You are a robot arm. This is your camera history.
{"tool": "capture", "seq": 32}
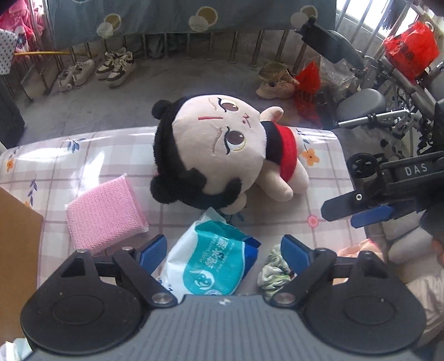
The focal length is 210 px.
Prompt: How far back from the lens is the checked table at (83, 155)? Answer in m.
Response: From the viewpoint of this photo, the checked table at (83, 155) is 0.306 m away.

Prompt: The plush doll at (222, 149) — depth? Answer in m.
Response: The estimated depth of the plush doll at (222, 149) from the camera is 0.221 m.

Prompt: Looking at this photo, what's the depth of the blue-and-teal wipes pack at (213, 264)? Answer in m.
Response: The depth of the blue-and-teal wipes pack at (213, 264) is 0.213 m.

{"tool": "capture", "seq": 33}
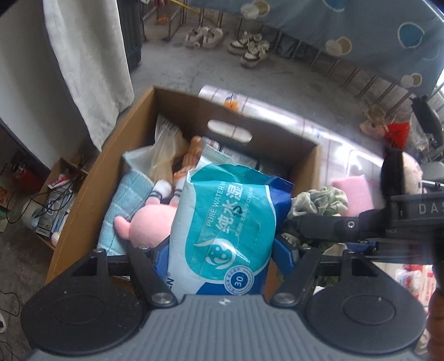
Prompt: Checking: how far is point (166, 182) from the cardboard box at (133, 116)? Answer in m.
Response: As the crow flies, point (166, 182) to the cardboard box at (133, 116) is 0.110 m.

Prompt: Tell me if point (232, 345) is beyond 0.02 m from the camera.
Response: yes

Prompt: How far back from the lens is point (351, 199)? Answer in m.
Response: Along the camera's viewing axis, point (351, 199) is 0.360 m out.

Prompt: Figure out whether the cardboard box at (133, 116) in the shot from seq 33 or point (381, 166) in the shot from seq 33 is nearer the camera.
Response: From the camera's viewpoint, the closer of point (381, 166) in the shot from seq 33 and the cardboard box at (133, 116) in the shot from seq 33 is the cardboard box at (133, 116) in the shot from seq 33.

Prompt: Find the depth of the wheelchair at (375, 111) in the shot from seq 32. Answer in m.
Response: The wheelchair at (375, 111) in the shot from seq 32 has a depth from the camera of 0.553 m.

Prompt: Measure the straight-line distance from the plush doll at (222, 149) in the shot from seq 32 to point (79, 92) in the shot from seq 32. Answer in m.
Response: A string stretched from the plush doll at (222, 149) in the shot from seq 32 to point (79, 92) in the shot from seq 32 would measure 1.272 m.

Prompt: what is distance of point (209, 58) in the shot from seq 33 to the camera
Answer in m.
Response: In camera coordinates, point (209, 58) in the shot from seq 33 has a depth of 1.111 m.

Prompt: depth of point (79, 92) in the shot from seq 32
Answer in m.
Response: The camera is separated from point (79, 92) in the shot from seq 32 by 0.955 m.

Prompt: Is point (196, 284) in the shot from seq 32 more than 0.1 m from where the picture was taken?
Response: yes

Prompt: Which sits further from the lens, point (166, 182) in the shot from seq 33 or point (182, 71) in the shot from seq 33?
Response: In terms of distance to the camera, between point (182, 71) in the shot from seq 33 and point (166, 182) in the shot from seq 33 the larger belongs to point (182, 71) in the shot from seq 33.

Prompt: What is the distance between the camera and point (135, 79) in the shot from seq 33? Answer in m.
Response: Along the camera's viewing axis, point (135, 79) in the shot from seq 33 is 0.966 m out.

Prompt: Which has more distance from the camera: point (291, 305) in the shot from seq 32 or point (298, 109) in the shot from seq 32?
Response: Of the pair point (298, 109) in the shot from seq 32 and point (291, 305) in the shot from seq 32, the one farther out is point (298, 109) in the shot from seq 32.

